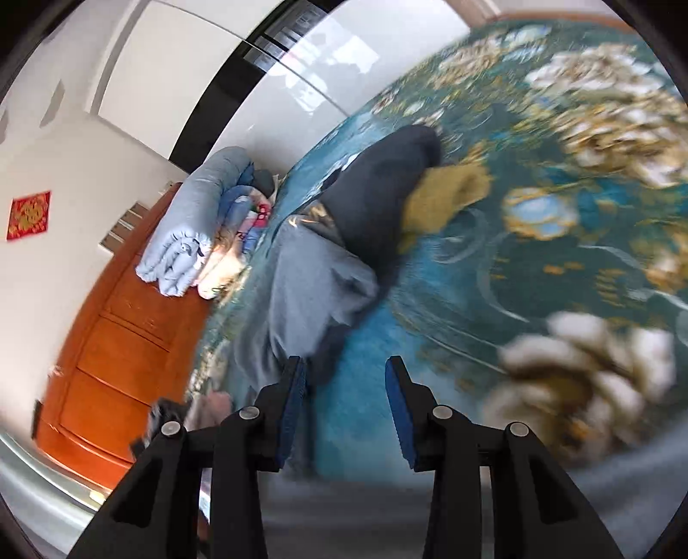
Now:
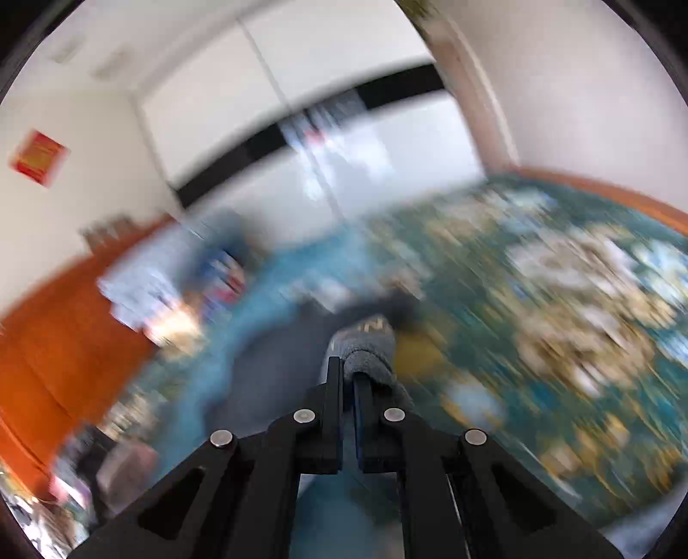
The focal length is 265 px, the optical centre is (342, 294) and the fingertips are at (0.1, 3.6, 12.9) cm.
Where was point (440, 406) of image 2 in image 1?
[507, 229]
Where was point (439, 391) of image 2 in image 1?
[501, 215]
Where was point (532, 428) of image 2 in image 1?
[620, 234]
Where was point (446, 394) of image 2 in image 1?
[509, 215]
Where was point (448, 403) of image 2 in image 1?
[514, 225]
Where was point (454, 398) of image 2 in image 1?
[518, 217]
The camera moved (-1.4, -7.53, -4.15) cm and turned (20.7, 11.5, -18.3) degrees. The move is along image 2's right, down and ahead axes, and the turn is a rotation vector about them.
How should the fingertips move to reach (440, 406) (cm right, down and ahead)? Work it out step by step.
In image 1: (507, 229)
Lens distortion: too large to triangulate
Depth: about 29.4 cm
Right of the camera: about 12.3 cm
Down from the camera: about 13.9 cm
Offset = (right, down, depth) - fingertips = (12.3, 13.9, 29.4) - (0.1, 3.6, 12.9) = (12.2, 10.3, 16.5) cm
Between the fingers? no
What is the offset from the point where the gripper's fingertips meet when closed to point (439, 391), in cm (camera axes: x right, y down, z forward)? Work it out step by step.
In image 1: (501, 215)
Lens distortion: too large to triangulate
Depth: about 31.4 cm
Right of the camera: about 12.7 cm
Down from the camera: about 12.7 cm
Offset = (right, down, depth) - fingertips = (12.7, 12.7, 31.4) - (0.1, 3.6, 12.9) = (12.6, 9.1, 18.5) cm
Between the fingers? no
